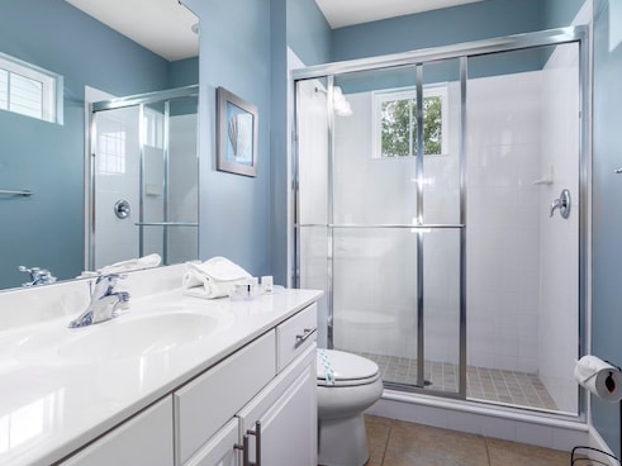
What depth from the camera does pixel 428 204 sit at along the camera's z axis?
253 cm

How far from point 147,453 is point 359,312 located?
2231 mm

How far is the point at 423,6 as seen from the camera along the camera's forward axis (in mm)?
3077

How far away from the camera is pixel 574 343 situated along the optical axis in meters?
2.11

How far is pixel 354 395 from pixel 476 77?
211cm

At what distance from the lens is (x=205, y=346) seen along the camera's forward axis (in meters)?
0.86

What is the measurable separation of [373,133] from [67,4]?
1.99 m

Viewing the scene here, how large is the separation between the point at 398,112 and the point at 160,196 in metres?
1.75

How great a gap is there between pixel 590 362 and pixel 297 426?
1.15m

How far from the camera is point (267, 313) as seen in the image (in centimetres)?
120

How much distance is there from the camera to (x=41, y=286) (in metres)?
0.97

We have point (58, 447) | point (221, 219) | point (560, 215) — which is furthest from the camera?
point (560, 215)

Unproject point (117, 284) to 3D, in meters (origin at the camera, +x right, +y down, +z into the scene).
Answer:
(-0.58, 0.15, 1.13)

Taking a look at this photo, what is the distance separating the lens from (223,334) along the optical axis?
3.12 feet

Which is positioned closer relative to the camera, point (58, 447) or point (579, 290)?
point (58, 447)

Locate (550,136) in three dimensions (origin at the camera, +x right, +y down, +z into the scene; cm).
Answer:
(145, -59, 249)

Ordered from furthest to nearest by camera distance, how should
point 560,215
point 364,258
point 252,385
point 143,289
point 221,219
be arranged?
1. point 364,258
2. point 560,215
3. point 221,219
4. point 143,289
5. point 252,385

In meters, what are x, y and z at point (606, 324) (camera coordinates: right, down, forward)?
(1.31, 0.41, 1.84)

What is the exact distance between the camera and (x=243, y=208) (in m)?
2.06

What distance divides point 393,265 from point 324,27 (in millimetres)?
2014

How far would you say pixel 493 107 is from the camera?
2685mm

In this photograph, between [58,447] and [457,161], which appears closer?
[58,447]
